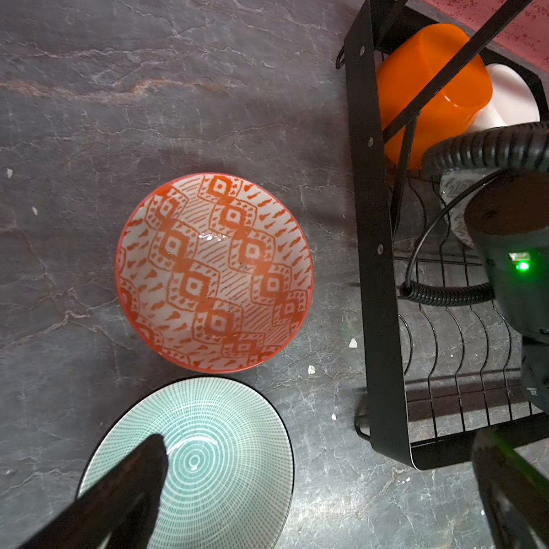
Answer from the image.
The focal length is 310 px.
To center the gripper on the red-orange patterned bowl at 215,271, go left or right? Left
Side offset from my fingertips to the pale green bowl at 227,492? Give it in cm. Left by 6.3 cm
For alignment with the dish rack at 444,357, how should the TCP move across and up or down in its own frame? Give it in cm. Right by 13.9 cm, down by 14.1 cm
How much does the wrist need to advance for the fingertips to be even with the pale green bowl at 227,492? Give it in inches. 2.7 in
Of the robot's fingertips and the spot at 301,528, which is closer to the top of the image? The robot's fingertips
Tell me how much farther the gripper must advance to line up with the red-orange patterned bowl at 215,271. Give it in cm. 14.8 cm
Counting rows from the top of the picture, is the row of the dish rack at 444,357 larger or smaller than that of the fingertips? Smaller
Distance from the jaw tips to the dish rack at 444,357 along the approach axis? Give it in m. 0.200 m
